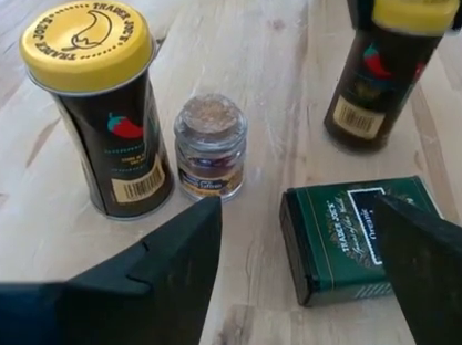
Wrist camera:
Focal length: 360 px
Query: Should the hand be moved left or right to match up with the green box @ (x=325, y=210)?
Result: Should be right.
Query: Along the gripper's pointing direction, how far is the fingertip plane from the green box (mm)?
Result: Approximately 68 mm.
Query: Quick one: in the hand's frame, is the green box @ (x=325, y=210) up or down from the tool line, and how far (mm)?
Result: Move 37 mm down.
